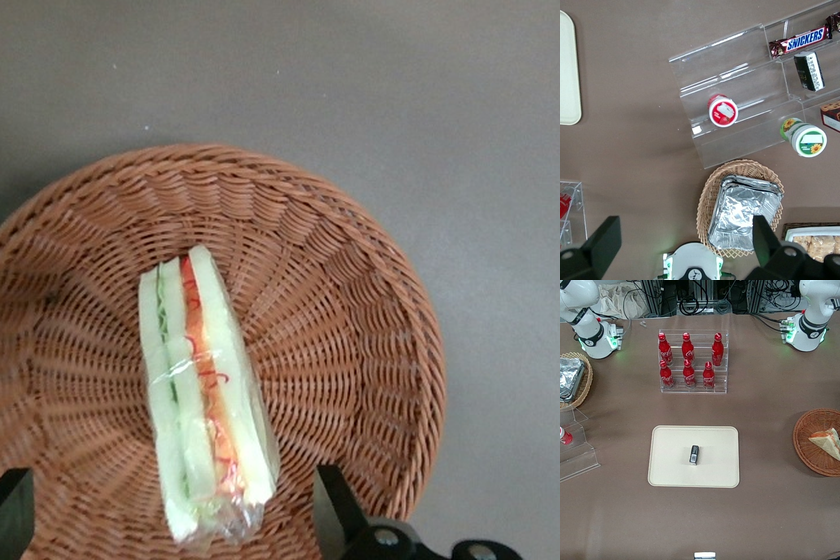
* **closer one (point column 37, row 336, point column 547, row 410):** point column 37, row 336
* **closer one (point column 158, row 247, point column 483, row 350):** point column 158, row 247
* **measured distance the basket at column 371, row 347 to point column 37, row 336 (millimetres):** 215
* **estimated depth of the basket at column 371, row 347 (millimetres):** 330
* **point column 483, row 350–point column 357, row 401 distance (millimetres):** 96
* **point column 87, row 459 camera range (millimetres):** 326
